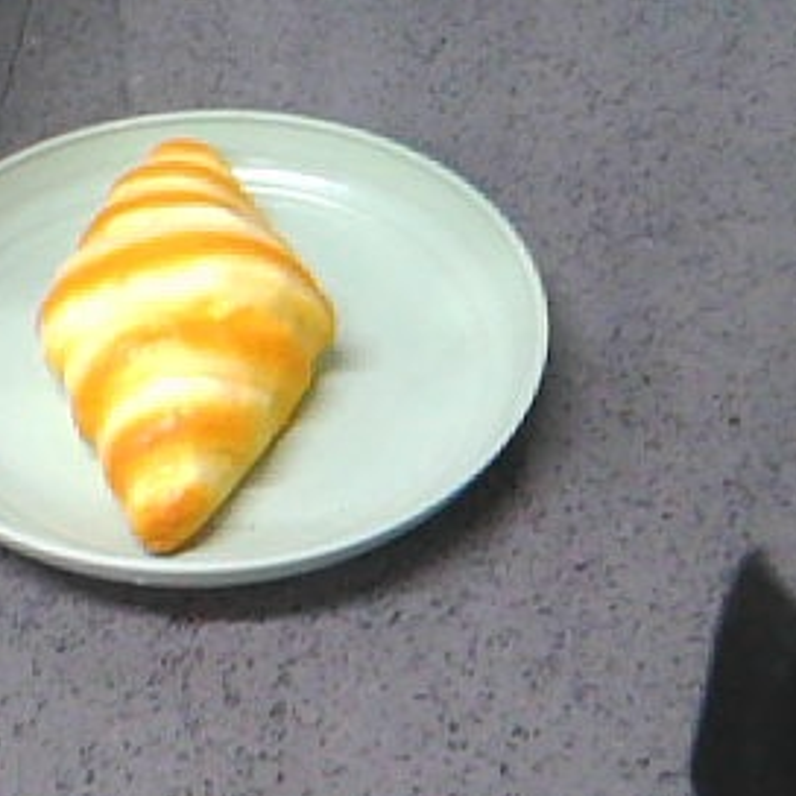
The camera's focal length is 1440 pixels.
Can you confirm whether the bread is wider than 0.1 m?
Answer: No.
Toward the bread located at (185, 326), how far does the plate located at (431, 370) need to go in each camera direction: left/right, up/down, forward/back?
Answer: 0.072 m left, then 0.013 m up, then 0.038 m back.
